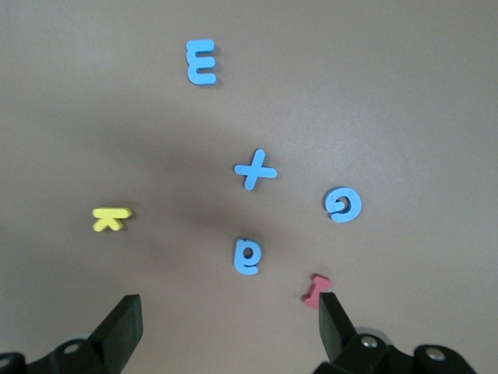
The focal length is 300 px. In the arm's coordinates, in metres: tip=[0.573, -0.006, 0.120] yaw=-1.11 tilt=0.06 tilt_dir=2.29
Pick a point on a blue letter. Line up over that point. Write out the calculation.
Blue letter: pixel (244, 264)
Going straight down, the gripper lands at: (245, 234)
Offset right in the picture ≈ 0.000 m
Offset up in the picture ≈ -0.028 m
Picture right, in the arm's axes = (cos(yaw), sin(yaw)) = (cos(-1.11), sin(-1.11)) = (0.445, -0.896)
Picture up, in the arm's axes = (-sin(yaw), cos(yaw)) = (0.896, 0.445)
Move = offset right × picture right + offset up × picture up = 0.000 × (0.445, -0.896) + (-0.028) × (0.896, 0.445) = (-0.025, -0.012) m
New position = tip + move = (0.573, -0.006) + (-0.025, -0.012) = (0.548, -0.018) m
Distance to move = √((-0.025)² + (-0.012)²) = 0.028 m
Lined up to begin with (within 0.02 m)? 0.028 ≥ 0.02, so no
